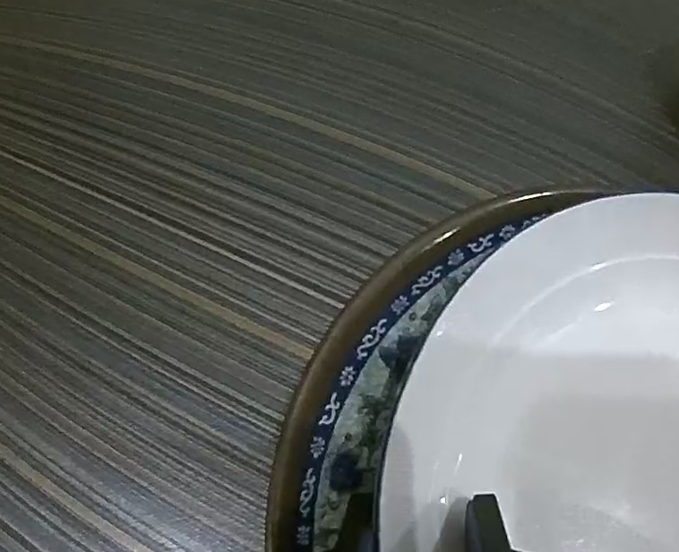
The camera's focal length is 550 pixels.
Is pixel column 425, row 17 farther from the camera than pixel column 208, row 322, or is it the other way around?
pixel column 425, row 17

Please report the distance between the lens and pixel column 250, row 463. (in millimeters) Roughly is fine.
143

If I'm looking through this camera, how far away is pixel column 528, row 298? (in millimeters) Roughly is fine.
128

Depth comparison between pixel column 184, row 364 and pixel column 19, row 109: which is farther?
pixel column 19, row 109

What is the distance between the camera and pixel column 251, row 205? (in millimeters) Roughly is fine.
179

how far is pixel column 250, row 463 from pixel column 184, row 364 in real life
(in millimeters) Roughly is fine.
35

